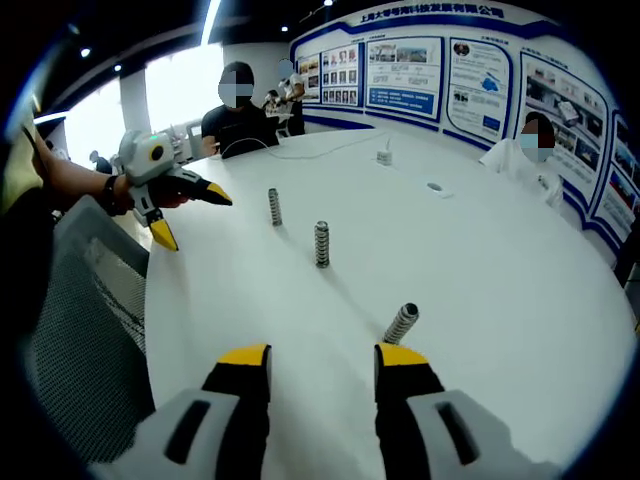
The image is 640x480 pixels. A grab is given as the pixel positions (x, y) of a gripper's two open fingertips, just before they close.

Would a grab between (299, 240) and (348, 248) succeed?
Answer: Yes

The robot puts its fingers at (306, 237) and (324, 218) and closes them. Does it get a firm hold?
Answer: No

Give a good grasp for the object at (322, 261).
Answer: [[313, 254], [330, 238]]

